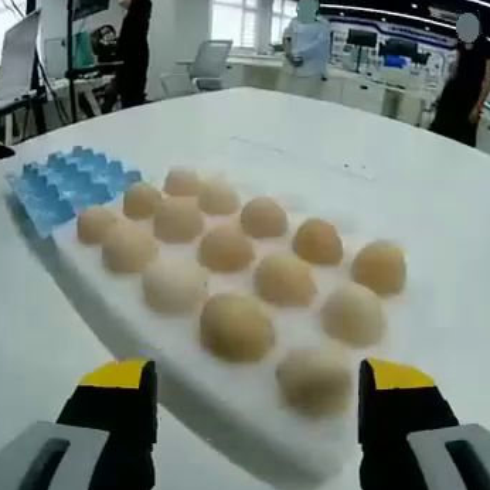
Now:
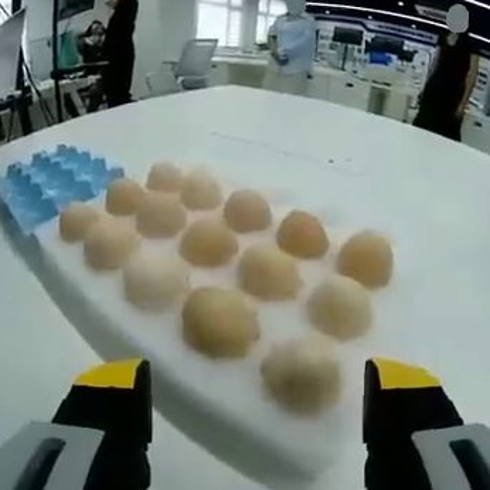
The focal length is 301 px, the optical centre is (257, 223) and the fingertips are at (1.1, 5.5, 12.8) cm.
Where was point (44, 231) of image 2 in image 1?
[61, 233]
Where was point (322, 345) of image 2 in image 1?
[335, 351]
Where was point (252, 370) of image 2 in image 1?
[268, 375]
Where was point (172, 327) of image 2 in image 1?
[189, 332]
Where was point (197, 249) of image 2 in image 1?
[215, 256]
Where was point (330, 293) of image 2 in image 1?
[344, 301]
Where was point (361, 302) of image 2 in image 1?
[374, 310]
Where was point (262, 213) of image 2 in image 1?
[279, 220]
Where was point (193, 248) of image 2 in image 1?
[211, 254]
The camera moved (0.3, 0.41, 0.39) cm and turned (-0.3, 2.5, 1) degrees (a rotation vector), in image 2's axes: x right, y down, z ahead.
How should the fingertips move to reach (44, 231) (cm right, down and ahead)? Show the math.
Match in image 1: (61, 233)
Lens distortion: too large to triangulate
Depth ≈ 22.0 cm
Right of the camera ≈ -19.0 cm
Down from the camera ≈ 0.7 cm
From the fingertips = (right, down, depth) - fingertips = (-19.0, 0.7, 22.0) - (1.1, 5.5, 12.8) = (-20.1, -4.8, 9.2) cm
Is that point where the fingertips would close? no
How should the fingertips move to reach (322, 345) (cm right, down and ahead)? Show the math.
Match in image 1: (335, 351)
Lens distortion: too large to triangulate
Depth ≈ 14.9 cm
Right of the camera ≈ 3.5 cm
Down from the camera ≈ 6.5 cm
From the fingertips = (right, down, depth) - fingertips = (3.5, 6.5, 14.9) - (1.1, 5.5, 12.8) = (2.4, 1.0, 2.1) cm
Is that point where the fingertips would close? no
